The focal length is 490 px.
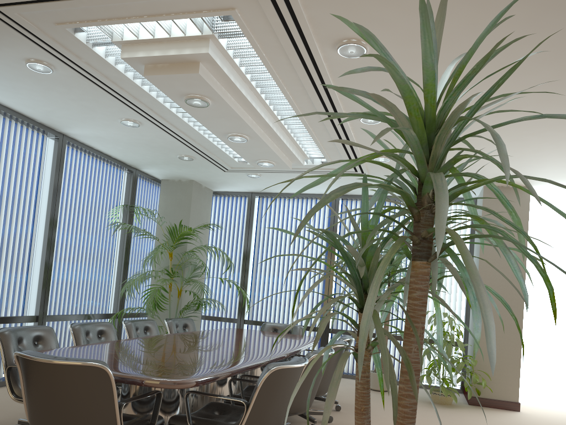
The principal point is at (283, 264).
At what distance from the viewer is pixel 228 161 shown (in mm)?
6737

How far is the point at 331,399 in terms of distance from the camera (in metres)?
1.04

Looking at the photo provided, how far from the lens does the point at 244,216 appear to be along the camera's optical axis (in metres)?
8.87

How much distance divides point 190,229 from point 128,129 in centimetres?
167

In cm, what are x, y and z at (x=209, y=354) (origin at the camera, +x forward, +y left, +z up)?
(402, 61, -74)

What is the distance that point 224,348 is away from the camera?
4.51 meters

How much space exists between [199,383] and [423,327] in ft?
6.88

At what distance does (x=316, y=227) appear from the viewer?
8424 millimetres

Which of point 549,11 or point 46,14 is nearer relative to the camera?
point 549,11

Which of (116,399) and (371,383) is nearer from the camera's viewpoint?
(116,399)

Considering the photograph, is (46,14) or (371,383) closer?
(46,14)

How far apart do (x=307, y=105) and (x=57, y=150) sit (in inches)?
132

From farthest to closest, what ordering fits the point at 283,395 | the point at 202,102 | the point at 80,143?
the point at 80,143 → the point at 202,102 → the point at 283,395

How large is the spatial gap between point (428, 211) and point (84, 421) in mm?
2322

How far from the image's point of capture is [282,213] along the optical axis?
339 inches

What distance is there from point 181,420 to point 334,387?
2447 millimetres

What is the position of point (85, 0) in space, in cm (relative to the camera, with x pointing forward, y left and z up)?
(306, 124, 165)

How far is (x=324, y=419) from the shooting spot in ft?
3.31

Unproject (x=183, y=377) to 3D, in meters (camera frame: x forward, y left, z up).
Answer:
(2.94, 0.60, -0.68)

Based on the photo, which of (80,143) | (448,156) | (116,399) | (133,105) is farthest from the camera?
(80,143)

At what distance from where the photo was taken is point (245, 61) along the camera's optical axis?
383 centimetres

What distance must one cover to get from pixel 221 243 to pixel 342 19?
307 inches

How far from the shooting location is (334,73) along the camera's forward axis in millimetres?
3798
